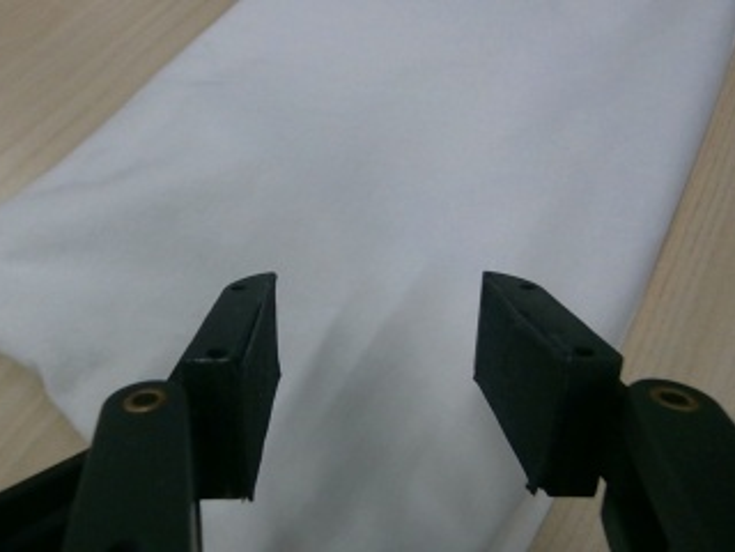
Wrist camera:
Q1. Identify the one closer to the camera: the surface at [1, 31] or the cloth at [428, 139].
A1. the cloth at [428, 139]

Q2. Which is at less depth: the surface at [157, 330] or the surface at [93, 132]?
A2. the surface at [157, 330]

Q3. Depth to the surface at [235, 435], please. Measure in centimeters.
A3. 7.2 centimetres

